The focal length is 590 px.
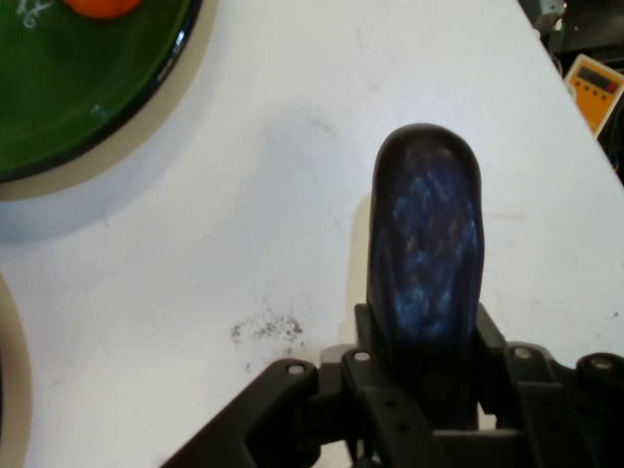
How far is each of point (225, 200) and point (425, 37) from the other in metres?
0.12

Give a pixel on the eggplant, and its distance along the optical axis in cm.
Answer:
(428, 234), 16.3 cm

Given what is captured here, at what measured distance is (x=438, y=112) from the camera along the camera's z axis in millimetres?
285

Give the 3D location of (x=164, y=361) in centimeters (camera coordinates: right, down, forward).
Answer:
(-7.3, 6.3, 29.0)

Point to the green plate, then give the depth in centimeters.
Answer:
[58, 88], 29.3 centimeters

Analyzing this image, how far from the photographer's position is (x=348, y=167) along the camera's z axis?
0.941 feet

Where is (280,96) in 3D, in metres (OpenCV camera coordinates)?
(-0.016, -0.068, 0.291)

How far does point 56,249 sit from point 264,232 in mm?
105

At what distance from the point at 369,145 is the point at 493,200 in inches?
2.55

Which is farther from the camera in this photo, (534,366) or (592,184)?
(592,184)

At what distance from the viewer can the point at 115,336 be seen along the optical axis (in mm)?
293

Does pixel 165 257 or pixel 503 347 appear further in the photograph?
pixel 165 257

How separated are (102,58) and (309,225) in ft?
0.43

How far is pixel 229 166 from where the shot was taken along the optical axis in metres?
0.29

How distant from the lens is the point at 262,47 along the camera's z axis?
0.960 feet

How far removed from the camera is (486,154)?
0.28 meters

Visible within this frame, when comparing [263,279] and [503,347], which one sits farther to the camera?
[263,279]

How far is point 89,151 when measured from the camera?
297 mm

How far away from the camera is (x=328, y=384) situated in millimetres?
140
